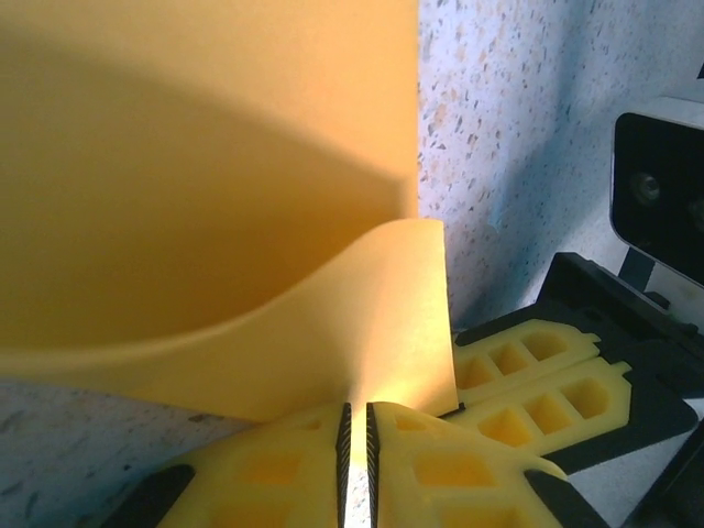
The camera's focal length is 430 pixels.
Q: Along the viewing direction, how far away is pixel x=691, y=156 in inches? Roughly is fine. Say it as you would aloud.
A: Four inches
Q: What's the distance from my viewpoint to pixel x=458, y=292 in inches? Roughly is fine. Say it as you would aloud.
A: Five inches
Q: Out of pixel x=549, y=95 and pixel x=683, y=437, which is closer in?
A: Pixel x=683, y=437
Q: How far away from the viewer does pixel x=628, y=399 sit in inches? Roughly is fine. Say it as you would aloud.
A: Four inches
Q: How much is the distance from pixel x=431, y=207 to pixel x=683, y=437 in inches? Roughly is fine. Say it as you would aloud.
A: Three inches
